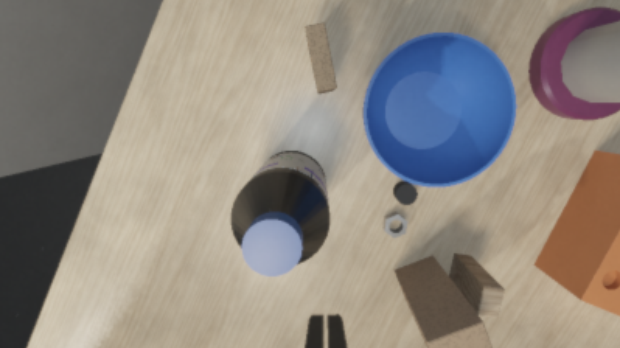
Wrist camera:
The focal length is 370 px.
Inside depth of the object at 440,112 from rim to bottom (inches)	1.7
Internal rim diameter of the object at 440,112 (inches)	4.3
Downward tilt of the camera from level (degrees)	79
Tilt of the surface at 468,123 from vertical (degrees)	40
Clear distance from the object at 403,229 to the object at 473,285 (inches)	2.1
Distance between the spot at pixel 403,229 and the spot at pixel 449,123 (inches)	4.0
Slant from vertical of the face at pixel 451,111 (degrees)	90
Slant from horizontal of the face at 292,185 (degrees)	59
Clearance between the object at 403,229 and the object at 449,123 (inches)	1.7
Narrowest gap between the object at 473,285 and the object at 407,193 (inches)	2.6
